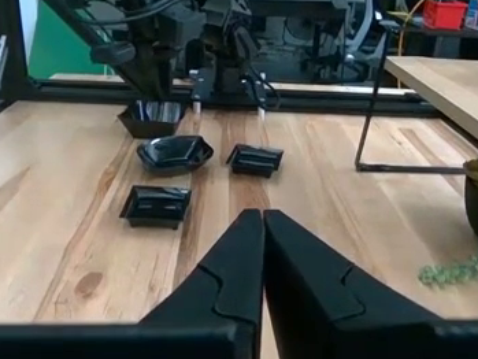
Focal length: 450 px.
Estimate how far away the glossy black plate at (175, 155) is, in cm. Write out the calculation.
Physical span ≈ 8.5 cm
Edges: (139, 155), (211, 155)
Apparent span = 211 − 139 = 72 px
Distance = focal length × physical span ÷ apparent span = 450 × 8.5 ÷ 72 = 53.1 cm
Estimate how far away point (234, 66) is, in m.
0.730
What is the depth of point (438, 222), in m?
0.445
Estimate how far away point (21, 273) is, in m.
0.350
